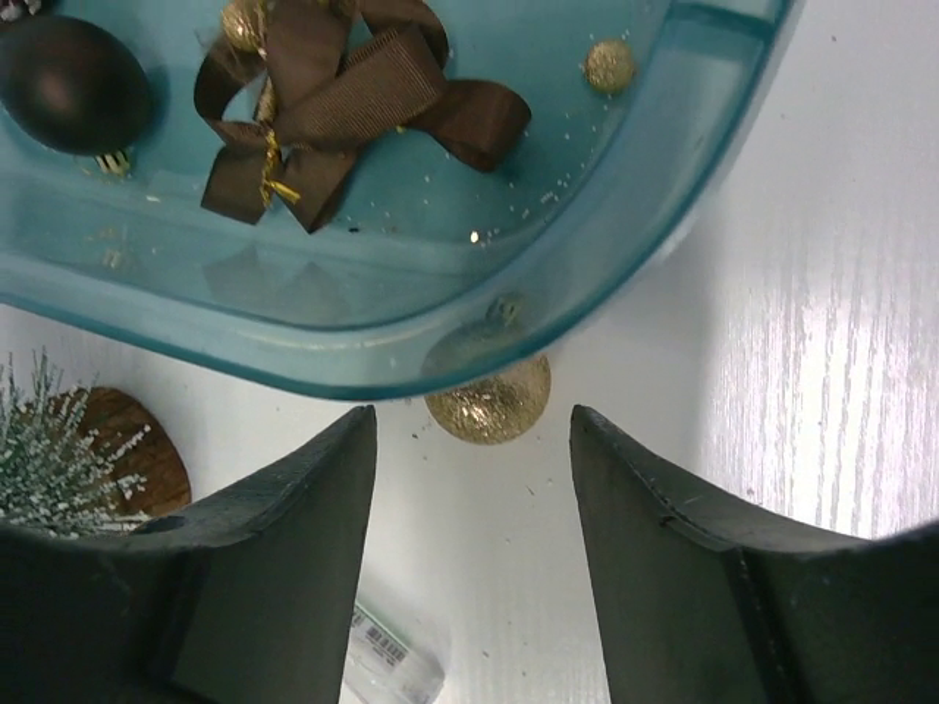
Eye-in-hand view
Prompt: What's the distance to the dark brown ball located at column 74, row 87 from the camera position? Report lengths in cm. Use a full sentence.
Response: Relative to the camera, the dark brown ball located at column 74, row 87 sits at a depth of 19.3 centimetres.

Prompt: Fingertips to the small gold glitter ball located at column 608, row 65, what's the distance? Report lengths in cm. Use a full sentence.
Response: From the end effector fingertips to the small gold glitter ball located at column 608, row 65 it is 10.6 centimetres.

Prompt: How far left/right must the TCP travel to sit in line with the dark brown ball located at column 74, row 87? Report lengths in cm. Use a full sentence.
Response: To be in line with the dark brown ball located at column 74, row 87, the fingertips should slide 13.6 centimetres to the left.

